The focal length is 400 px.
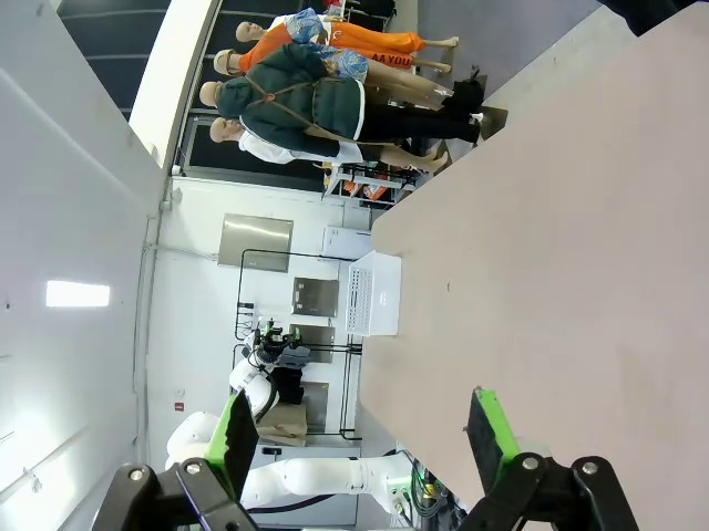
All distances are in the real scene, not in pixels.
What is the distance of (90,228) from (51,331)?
0.85 meters

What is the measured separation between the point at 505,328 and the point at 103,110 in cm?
300.4

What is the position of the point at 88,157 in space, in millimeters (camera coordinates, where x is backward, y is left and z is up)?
(-2271, 1907, 843)

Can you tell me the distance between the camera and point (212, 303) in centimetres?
405.5

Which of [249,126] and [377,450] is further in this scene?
[377,450]

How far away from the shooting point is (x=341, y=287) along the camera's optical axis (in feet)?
14.29

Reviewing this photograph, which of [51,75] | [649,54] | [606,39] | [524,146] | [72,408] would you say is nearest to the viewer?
[649,54]

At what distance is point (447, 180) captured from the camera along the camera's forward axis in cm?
76.7

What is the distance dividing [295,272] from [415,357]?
351.2cm

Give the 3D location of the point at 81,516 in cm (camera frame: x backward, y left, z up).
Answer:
(-221.2, 221.3, -189.6)

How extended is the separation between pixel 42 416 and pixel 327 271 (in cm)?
312.1

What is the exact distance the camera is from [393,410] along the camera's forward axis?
94.4 centimetres

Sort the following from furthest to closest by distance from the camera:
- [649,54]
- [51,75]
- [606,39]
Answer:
[51,75] → [606,39] → [649,54]

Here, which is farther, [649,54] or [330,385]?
[330,385]

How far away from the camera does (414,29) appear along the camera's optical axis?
11.530ft

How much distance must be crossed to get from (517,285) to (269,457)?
3.91m

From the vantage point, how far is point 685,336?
0.833 feet

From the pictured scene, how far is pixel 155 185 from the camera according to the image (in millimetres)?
3815

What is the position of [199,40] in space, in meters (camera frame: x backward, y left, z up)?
(-3.814, 1.852, 2.748)

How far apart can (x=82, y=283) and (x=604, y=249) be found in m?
3.14

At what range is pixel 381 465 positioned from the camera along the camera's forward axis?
1.08 meters

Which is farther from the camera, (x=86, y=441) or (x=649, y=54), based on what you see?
(x=86, y=441)

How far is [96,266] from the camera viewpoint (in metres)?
2.69
